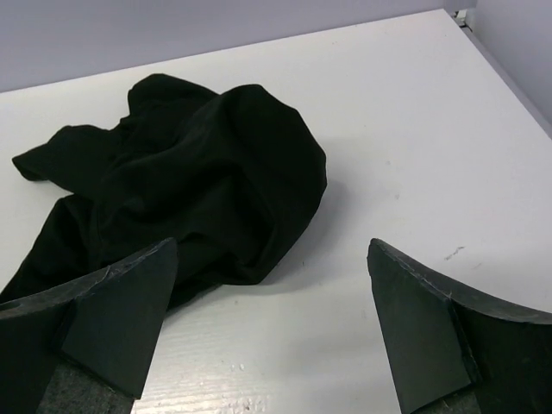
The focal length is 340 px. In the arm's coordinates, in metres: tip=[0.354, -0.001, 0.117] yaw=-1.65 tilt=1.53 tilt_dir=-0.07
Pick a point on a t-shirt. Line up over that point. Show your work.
T-shirt: pixel (198, 164)
Where the gripper would land: (302, 326)
Error right in the image ~ -0.051 m
Error up in the image ~ 0.071 m
Image right, in the arm's axes = (cos(yaw), sin(yaw)) = (cos(-1.65), sin(-1.65)) = (-0.079, -0.997)
Image up, in the arm's axes = (-sin(yaw), cos(yaw)) = (0.997, -0.079)
Move = error right * image right + error up * image up = -0.051 * (-0.079, -0.997) + 0.071 * (0.997, -0.079) = (0.075, 0.045) m
Target = tip + move = (0.354, -0.001) + (0.075, 0.045) = (0.429, 0.044) m
Length of the move = sqrt(0.075**2 + 0.045**2) = 0.087 m
Lined up before the move (within 0.02 m)? 0.087 >= 0.02, so no
